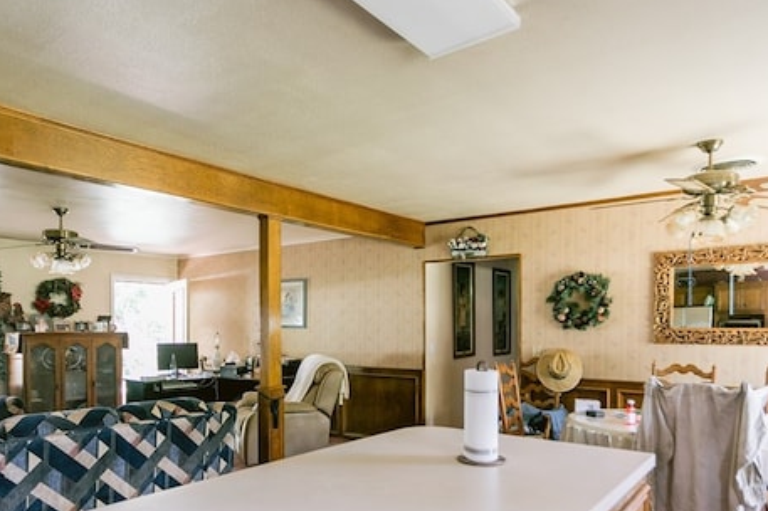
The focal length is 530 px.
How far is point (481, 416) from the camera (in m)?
1.67
